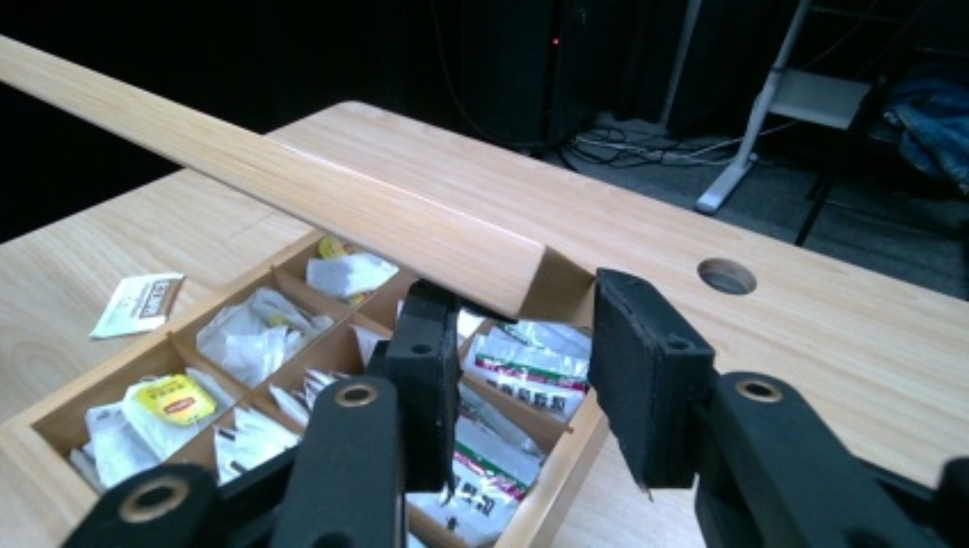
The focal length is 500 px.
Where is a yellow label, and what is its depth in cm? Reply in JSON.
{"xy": [172, 396], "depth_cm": 25.3}
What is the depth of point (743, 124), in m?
2.117
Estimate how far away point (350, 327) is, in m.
0.283
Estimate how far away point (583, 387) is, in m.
0.249
